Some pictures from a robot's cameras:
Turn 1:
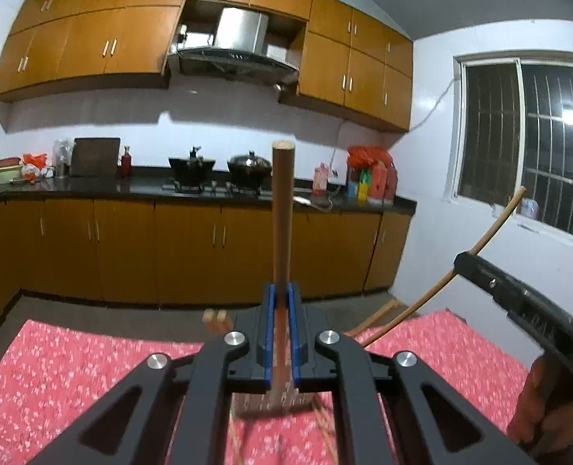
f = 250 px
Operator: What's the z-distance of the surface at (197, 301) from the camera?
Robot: About 148 cm.
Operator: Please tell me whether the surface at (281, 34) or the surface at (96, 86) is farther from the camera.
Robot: Farther: the surface at (281, 34)
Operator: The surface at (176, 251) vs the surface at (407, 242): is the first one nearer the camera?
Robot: Yes.
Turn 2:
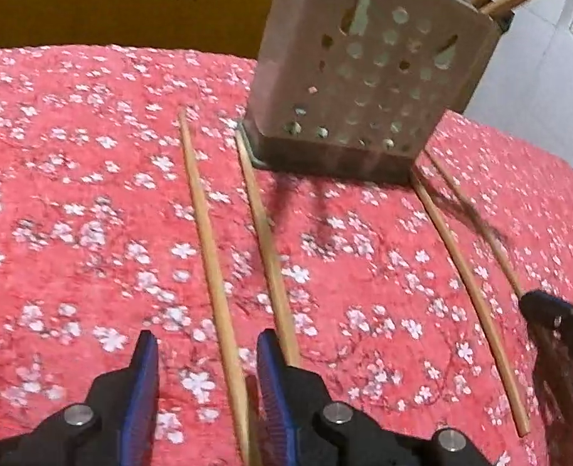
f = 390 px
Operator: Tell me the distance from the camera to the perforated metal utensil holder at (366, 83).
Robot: Approximately 21 cm.
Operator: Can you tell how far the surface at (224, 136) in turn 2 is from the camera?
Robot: Around 25 cm.
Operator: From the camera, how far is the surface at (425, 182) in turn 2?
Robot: 30 cm, roughly.
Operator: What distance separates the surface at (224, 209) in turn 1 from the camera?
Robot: Somewhere near 136 cm.
